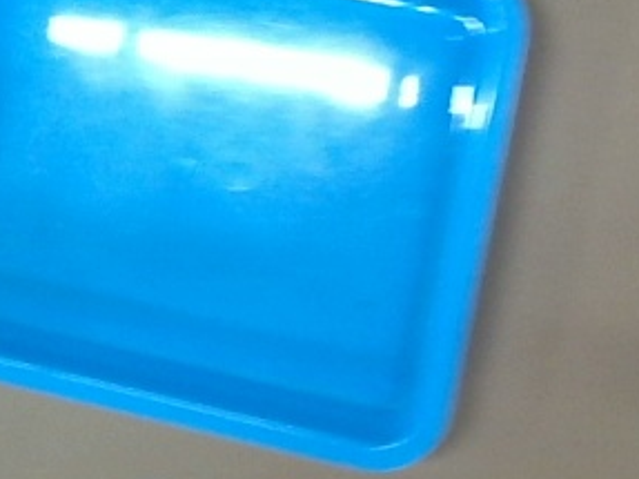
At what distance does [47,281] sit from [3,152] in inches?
2.95

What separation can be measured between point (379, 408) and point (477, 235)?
0.11m

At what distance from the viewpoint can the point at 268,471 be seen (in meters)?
0.49

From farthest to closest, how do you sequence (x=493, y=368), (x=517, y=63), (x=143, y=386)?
(x=143, y=386), (x=493, y=368), (x=517, y=63)

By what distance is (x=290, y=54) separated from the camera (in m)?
0.46

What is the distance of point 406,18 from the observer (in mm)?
443

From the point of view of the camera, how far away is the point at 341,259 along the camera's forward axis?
0.47 meters

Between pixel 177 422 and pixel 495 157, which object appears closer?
pixel 495 157

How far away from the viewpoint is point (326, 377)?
1.572ft

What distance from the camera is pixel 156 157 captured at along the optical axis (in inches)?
19.22

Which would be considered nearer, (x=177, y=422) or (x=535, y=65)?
(x=535, y=65)

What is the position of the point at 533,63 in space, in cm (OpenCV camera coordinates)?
(10.9, -9.0, 42.9)

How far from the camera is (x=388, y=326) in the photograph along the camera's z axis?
18.36 inches

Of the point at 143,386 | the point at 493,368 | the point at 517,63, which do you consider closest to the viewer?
the point at 517,63

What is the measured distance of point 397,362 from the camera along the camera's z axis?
46.8cm

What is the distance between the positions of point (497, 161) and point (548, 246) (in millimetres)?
55

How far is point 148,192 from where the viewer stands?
492mm

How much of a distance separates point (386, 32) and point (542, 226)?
0.424 feet

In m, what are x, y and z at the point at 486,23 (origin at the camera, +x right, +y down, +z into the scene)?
(0.082, -0.106, 0.415)

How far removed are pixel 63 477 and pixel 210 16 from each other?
0.27 m

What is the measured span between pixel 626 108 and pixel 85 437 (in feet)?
1.14

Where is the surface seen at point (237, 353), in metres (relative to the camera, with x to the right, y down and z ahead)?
(-0.043, 0.062, 0.491)

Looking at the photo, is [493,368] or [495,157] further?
[493,368]
